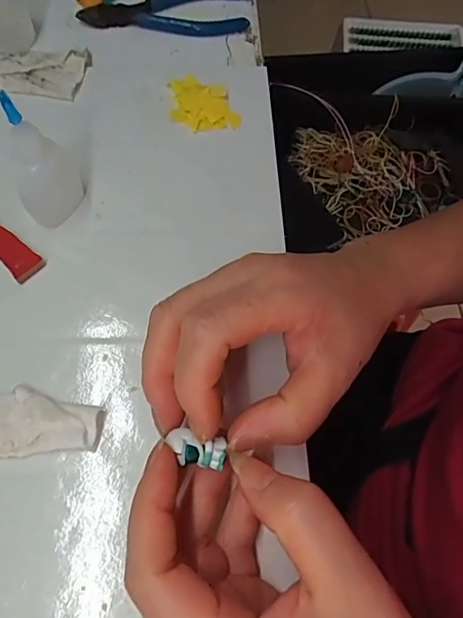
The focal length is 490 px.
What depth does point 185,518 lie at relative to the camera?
201mm

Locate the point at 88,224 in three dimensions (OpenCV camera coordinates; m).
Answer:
(-0.086, -0.051, 0.286)

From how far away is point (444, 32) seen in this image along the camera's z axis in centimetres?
93.6

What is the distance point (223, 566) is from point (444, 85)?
654mm

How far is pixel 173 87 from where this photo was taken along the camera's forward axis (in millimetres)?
315

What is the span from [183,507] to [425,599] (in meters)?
0.183

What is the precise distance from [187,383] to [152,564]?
59 mm

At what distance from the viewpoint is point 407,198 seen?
620mm

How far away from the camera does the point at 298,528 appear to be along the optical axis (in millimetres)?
168

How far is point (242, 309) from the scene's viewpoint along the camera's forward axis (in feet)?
0.607

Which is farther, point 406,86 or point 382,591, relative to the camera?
point 406,86

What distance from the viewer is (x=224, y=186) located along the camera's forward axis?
302 millimetres

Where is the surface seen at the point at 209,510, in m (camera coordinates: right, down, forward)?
(-0.009, 0.082, 0.205)

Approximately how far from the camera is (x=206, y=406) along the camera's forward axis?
0.610 feet

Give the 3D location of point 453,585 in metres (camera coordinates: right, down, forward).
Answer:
(0.115, 0.143, 0.269)

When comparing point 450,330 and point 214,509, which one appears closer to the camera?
point 214,509

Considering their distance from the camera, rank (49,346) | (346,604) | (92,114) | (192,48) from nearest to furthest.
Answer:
1. (346,604)
2. (49,346)
3. (92,114)
4. (192,48)

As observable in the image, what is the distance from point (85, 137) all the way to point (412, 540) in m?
0.335

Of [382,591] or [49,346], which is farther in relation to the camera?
[49,346]

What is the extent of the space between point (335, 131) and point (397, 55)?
0.451ft

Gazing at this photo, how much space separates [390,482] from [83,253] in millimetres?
261

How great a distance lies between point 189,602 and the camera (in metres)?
0.160

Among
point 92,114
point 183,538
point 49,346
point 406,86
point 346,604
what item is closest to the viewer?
point 346,604
